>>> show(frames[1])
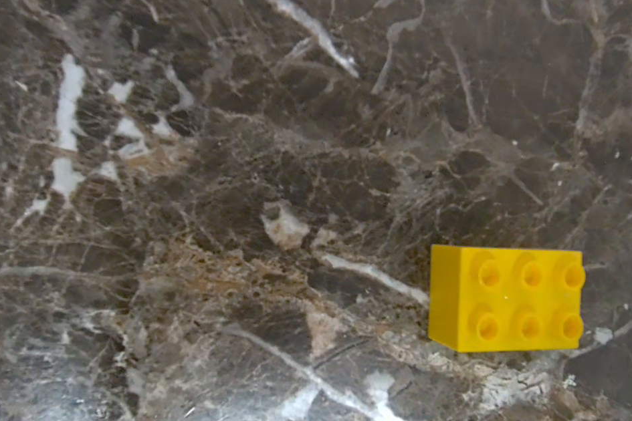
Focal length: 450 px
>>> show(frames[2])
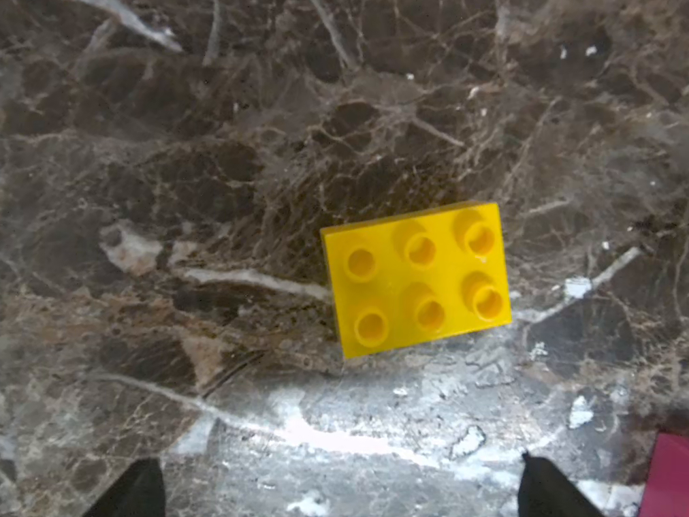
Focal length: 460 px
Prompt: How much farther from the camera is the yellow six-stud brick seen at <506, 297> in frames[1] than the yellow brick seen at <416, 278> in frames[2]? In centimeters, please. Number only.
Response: 2.6

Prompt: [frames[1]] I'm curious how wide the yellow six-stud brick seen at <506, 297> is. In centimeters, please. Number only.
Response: 3.1

